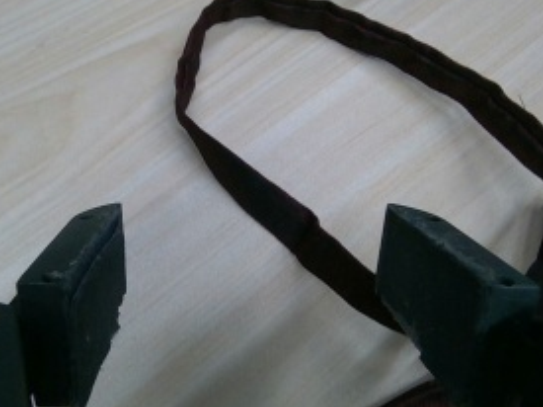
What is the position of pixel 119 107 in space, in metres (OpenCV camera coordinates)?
(-0.060, -0.038, 0.163)

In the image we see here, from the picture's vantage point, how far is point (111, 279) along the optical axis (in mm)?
84

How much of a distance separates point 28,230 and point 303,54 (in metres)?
0.130

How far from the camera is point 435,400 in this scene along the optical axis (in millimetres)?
116

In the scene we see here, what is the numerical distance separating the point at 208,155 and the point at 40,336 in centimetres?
10.0

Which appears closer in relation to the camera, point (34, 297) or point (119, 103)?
point (34, 297)

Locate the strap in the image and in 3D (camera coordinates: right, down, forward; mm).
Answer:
[393, 48], at (49, -64, 184)

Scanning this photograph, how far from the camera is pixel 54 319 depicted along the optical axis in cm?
6.3

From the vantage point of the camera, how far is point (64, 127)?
0.157 m

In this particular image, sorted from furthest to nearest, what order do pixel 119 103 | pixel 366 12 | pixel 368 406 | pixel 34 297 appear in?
1. pixel 366 12
2. pixel 119 103
3. pixel 368 406
4. pixel 34 297

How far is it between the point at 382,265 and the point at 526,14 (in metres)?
0.175

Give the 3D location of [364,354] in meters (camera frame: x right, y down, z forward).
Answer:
(0.027, 0.045, 0.132)

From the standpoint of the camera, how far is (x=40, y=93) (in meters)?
0.163

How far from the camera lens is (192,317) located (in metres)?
0.130

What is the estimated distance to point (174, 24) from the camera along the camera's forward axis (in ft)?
0.615

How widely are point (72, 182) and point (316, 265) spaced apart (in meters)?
0.090

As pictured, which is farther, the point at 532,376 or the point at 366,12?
the point at 366,12

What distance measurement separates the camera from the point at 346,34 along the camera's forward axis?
189 mm
